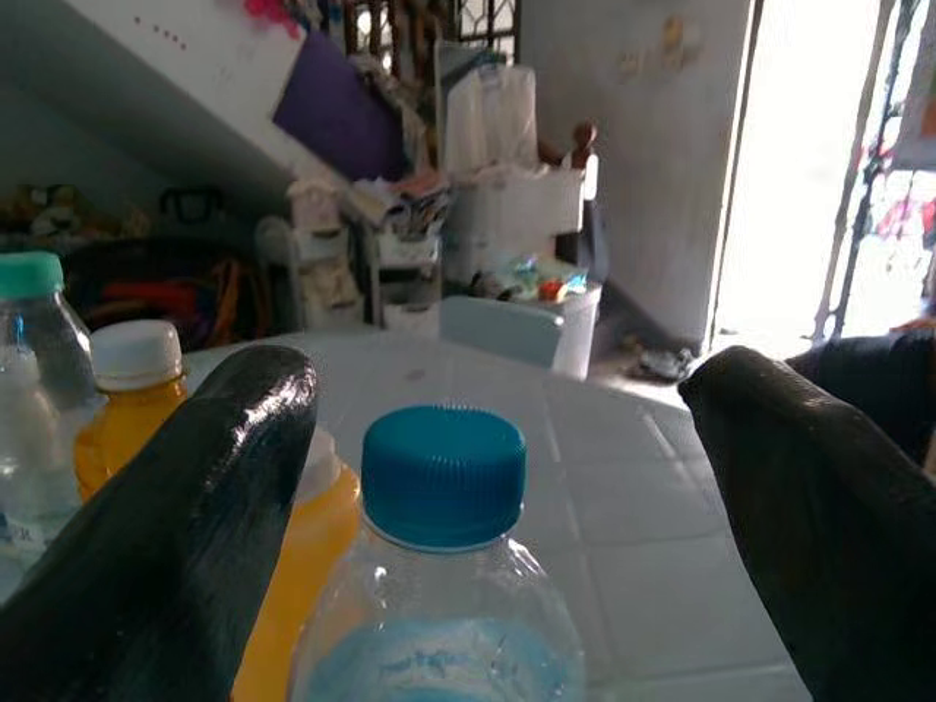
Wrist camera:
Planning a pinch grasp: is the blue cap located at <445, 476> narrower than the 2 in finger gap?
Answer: yes
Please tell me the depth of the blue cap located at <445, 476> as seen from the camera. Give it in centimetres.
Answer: 10.1 cm or so.
